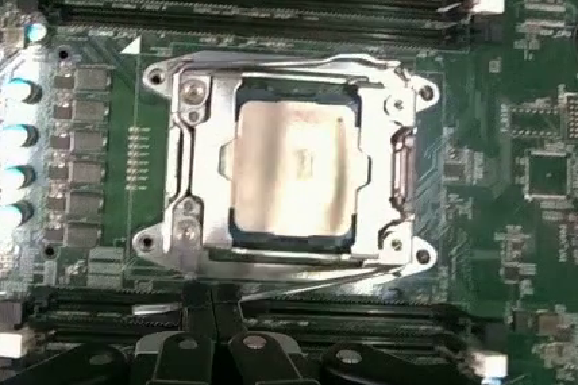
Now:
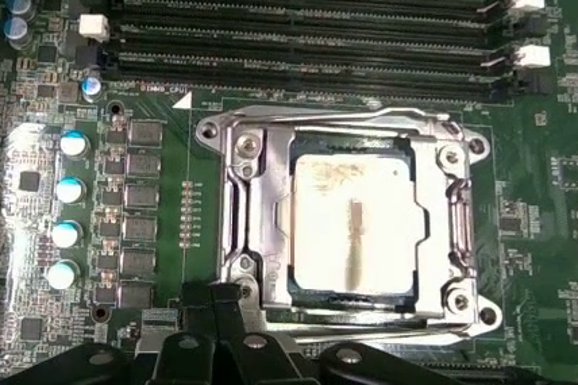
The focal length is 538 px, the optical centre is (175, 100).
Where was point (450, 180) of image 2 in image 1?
[396, 127]
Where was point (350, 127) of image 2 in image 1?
[298, 74]
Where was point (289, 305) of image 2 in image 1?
[230, 246]
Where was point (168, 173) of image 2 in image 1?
[115, 118]
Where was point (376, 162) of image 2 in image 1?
[322, 109]
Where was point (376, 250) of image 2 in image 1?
[316, 195]
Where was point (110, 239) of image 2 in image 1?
[58, 182]
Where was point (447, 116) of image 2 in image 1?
[398, 63]
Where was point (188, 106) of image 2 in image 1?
[136, 51]
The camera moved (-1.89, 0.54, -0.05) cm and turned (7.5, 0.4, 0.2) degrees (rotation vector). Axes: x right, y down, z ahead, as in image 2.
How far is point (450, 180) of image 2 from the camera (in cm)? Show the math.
Match in image 1: (396, 127)
Lens distortion: small
Corrected for the turn = (396, 127) rotated by (-7.5, -0.4, -0.2) degrees = (395, 198)
Shift in x = 395 - 450 = -55 px
Pixels from centre = 395 - 175 = 220 px
Depth = (focal length * move right - pixels from centre * move ahead) / shift = (538 * (-1.89) - 220 * (-0.05)) / (-55) = (-1016.82 - (-11)) / (-55) = -1005.82 / (-55) = 18.3 cm
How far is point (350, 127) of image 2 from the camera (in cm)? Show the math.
Match in image 1: (298, 74)
Lens distortion: small
Corrected for the turn = (298, 74) rotated by (-7.5, -0.4, -0.2) degrees = (294, 144)
Shift in x = 294 - 350 = -56 px
Pixels from centre = 294 - 175 = 119 px
Depth = (focal length * move right - pixels from centre * move ahead) / shift = (538 * (-1.89) - 119 * (-0.05)) / (-56) = (-1016.82 - (-5.95)) / (-56) = -1010.87 / (-56) = 18.1 cm
